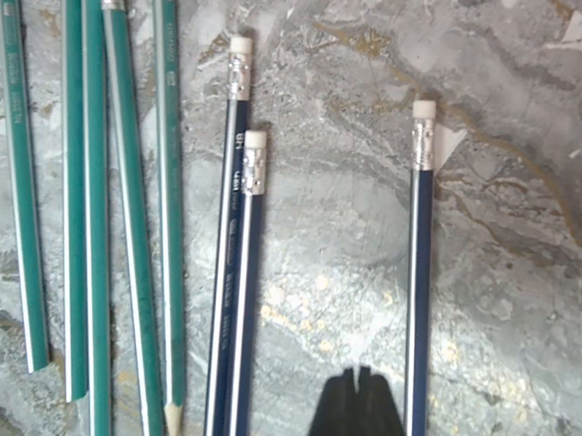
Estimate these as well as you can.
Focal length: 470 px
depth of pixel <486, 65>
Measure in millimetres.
Roughly 129 millimetres.
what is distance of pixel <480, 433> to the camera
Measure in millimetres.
152 millimetres, roughly.
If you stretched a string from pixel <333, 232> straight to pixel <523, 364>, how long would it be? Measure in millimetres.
Estimated: 69 millimetres.
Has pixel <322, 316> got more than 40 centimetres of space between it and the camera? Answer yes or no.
no
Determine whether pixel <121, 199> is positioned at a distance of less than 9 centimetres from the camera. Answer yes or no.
no
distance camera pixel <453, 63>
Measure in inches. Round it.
Roughly 5 inches from the viewpoint.
